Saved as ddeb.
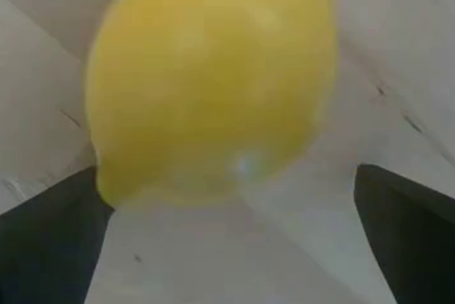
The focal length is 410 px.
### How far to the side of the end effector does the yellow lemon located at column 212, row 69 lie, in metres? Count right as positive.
-0.008

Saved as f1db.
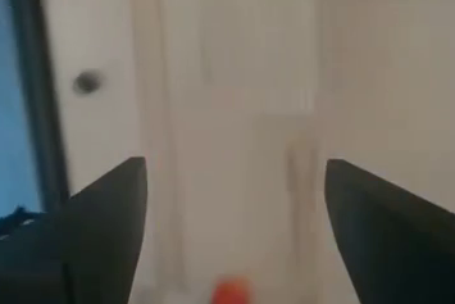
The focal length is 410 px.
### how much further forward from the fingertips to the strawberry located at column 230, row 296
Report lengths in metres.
0.118

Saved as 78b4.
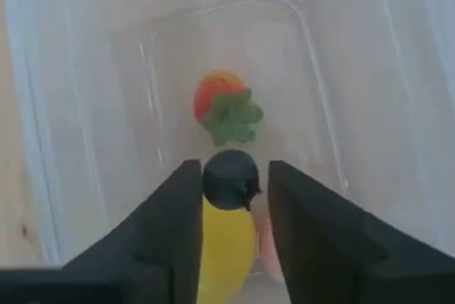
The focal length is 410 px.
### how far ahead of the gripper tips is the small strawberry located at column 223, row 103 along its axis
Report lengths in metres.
0.085

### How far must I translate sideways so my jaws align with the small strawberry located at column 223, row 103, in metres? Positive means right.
-0.001

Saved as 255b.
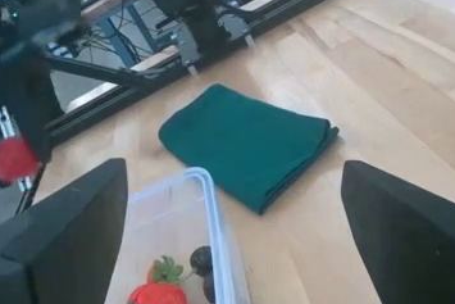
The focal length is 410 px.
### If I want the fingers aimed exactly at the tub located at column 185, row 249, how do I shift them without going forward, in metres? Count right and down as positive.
-0.027, 0.195

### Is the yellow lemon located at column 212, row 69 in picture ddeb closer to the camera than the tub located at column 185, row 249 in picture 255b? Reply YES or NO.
YES

